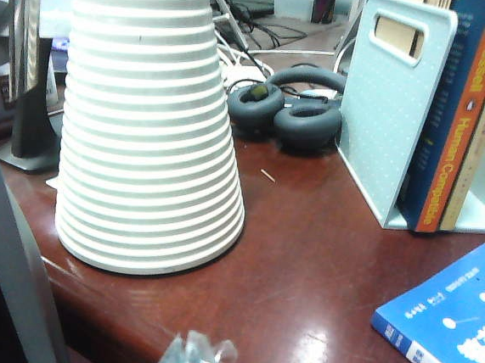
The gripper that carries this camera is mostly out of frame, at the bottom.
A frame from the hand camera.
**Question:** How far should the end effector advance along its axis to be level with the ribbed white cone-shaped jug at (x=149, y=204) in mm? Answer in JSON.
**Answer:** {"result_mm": 180}

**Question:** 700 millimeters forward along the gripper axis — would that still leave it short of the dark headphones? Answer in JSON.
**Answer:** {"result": false}

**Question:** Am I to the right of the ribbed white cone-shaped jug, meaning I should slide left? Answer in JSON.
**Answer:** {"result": true}

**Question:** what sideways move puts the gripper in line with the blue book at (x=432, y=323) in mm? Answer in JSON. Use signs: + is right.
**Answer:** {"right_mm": 146}

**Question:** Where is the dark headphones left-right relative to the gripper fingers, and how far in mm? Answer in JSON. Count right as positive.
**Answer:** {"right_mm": 112}

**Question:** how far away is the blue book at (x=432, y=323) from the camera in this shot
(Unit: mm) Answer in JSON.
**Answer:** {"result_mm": 251}

